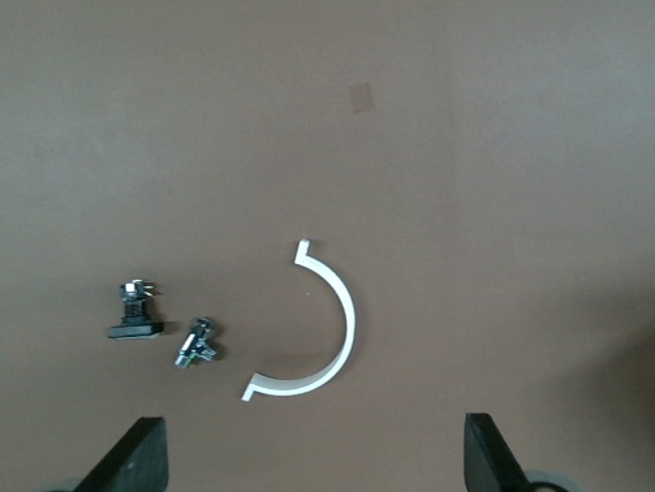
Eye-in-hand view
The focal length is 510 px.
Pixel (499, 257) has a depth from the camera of 54.9 cm.
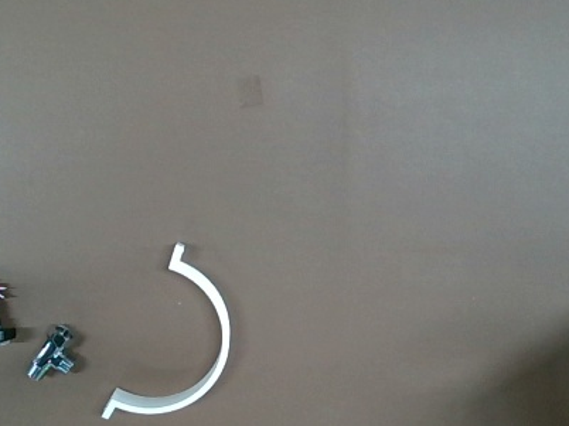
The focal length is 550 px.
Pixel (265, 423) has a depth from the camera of 57.0 cm.
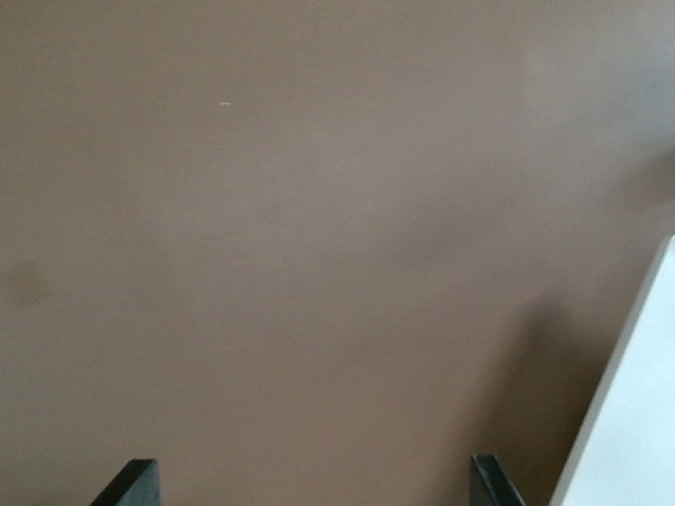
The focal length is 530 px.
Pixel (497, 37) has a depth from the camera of 58.3 cm.
